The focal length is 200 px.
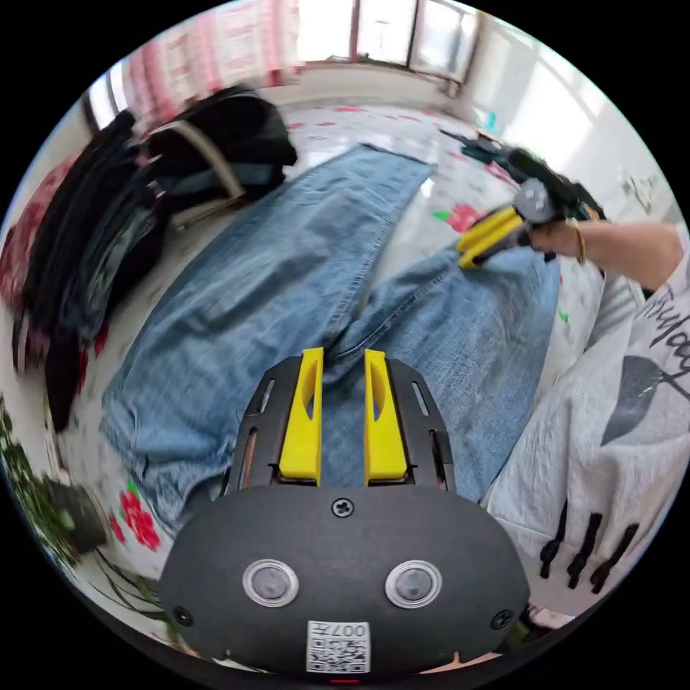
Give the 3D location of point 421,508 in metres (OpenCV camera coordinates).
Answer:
(0.021, 0.045, 0.046)

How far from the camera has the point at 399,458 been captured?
6.6cm

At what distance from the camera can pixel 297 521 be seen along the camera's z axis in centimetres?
4.2

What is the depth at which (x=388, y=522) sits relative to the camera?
0.141ft

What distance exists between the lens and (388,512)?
0.045 meters

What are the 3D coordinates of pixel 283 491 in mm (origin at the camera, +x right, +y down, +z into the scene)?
(-19, 41, 49)

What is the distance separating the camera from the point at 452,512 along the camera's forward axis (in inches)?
1.73

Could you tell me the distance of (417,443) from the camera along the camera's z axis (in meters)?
0.071

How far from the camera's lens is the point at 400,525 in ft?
0.139

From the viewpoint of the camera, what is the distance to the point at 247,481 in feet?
0.184

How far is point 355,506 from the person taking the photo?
0.047m
